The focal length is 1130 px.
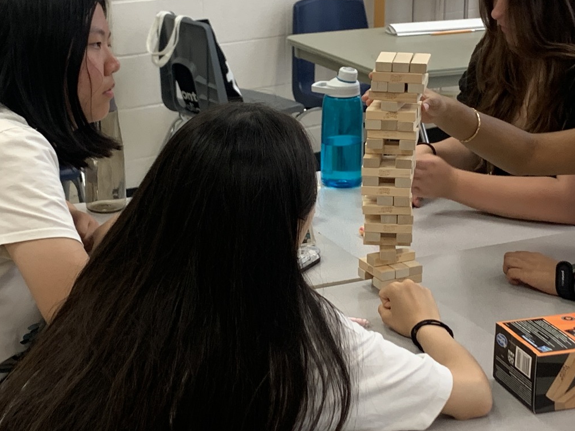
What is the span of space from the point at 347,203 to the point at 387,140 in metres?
0.55

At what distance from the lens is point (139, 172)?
4.66 m

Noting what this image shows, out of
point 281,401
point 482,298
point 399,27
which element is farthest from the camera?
point 399,27

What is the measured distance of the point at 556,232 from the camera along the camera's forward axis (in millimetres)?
2180

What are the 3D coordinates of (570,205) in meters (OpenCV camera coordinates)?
(0.56, -0.02, 2.23)

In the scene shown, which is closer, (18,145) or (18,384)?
(18,384)

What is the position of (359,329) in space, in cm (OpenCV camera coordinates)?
(9, 14, 140)

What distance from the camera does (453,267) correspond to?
197 centimetres

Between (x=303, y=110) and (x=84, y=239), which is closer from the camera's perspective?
(x=84, y=239)

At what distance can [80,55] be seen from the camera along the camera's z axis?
1.85 meters

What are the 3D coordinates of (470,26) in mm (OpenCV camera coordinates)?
(700, -722, 4301)

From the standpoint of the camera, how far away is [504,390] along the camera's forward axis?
1522 mm

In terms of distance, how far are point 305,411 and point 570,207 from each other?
1090mm

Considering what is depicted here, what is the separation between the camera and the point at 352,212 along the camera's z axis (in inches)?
90.9

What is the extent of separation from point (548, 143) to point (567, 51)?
239 mm

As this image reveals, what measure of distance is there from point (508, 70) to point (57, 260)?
1.19 meters

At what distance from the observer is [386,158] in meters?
1.86

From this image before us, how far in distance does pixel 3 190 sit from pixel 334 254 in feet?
2.10

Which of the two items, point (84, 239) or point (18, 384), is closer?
point (18, 384)

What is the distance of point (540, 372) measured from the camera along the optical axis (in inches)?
56.2

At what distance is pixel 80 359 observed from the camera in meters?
1.28

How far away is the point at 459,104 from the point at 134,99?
8.60 ft

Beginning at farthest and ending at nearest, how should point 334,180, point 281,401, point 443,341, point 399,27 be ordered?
1. point 399,27
2. point 334,180
3. point 443,341
4. point 281,401
